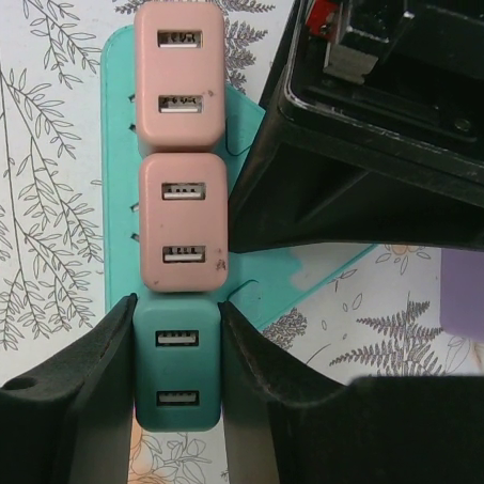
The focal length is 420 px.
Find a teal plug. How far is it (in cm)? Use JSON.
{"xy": [177, 397], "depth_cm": 12.0}
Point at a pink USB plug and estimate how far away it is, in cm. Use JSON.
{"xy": [183, 186], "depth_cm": 11.8}
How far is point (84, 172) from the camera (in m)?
0.19
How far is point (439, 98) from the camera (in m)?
0.09
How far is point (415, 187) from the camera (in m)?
0.11
